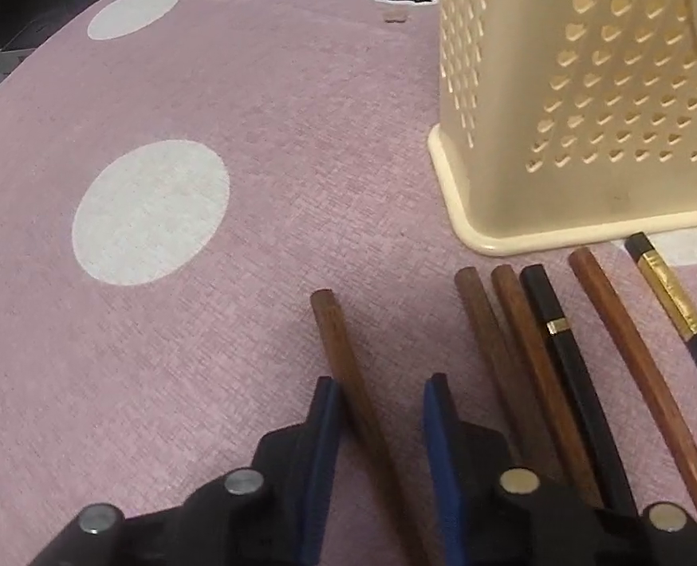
distant one of the spot at (310, 354), the spot at (653, 528) - The spot at (310, 354)
distant one of the spot at (236, 46), the spot at (74, 492) - The spot at (236, 46)
distant one of the spot at (372, 398), the spot at (530, 124) - The spot at (372, 398)
the spot at (138, 75) depth (from camera) - 22.4 centimeters
